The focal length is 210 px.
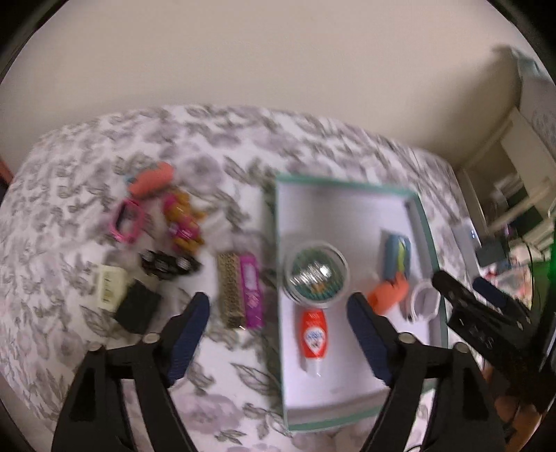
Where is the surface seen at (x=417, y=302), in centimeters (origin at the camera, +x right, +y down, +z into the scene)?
(18.9, 8.5, 23.3)

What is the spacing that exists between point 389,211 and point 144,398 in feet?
1.144

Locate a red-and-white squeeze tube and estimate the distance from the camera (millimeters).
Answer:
(313, 336), 199 millimeters

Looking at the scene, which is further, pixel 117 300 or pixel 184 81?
pixel 184 81

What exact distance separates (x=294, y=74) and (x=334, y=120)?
0.410 feet

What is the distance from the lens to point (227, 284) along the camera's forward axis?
21.8cm

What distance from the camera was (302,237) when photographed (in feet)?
0.859

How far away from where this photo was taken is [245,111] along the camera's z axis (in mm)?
351

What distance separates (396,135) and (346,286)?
1.328 feet

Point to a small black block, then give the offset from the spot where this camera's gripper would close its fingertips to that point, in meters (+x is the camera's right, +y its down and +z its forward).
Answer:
(137, 306), offset (-0.138, 0.032, 0.041)

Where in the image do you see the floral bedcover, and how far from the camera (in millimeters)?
[209, 139], 312 millimeters

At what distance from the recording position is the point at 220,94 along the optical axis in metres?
0.347

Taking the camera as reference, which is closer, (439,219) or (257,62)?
(257,62)

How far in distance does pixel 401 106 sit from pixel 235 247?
43.5 cm

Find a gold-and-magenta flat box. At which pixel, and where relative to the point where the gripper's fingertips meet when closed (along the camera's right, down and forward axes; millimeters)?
[240, 289], offset (-39, 18, 88)

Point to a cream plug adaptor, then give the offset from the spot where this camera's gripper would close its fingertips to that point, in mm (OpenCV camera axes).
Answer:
(109,287), offset (-190, 20, 53)

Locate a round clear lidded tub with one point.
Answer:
(315, 273)

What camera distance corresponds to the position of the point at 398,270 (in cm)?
24.1

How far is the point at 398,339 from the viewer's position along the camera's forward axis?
0.228 feet

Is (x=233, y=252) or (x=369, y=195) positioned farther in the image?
(x=369, y=195)

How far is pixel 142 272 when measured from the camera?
0.720 feet

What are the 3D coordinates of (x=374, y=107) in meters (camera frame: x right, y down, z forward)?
(0.203, -0.274, 0.350)

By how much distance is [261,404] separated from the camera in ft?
0.595
